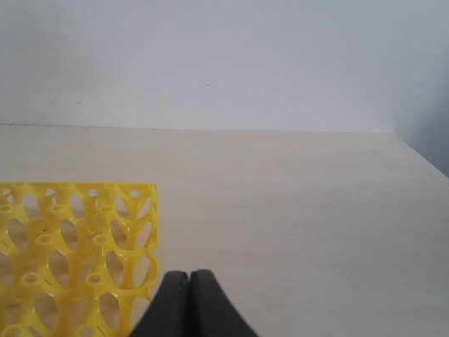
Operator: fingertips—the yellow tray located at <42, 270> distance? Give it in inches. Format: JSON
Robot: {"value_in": 10.2}
